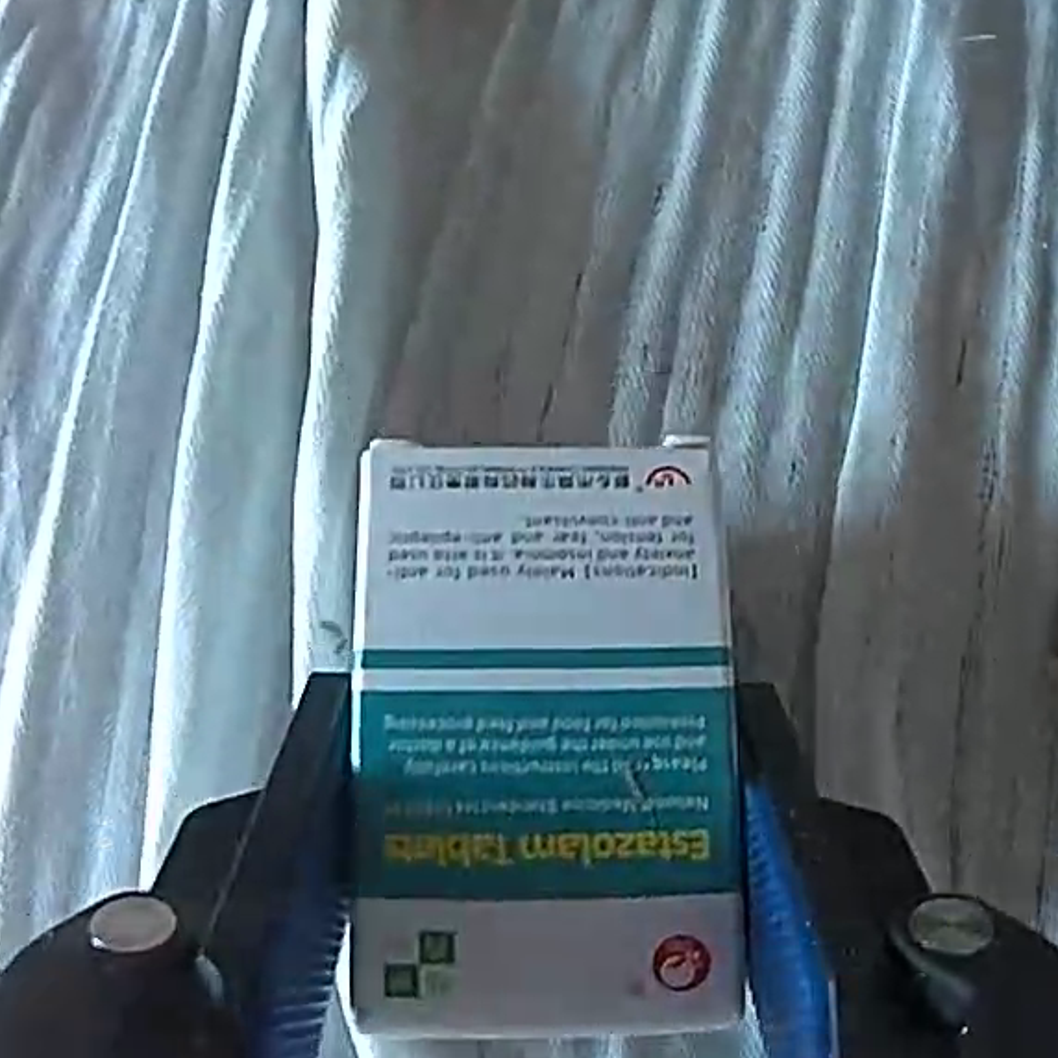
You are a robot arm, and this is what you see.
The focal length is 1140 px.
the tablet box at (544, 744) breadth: 35 mm.
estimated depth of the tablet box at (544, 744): 98 mm.
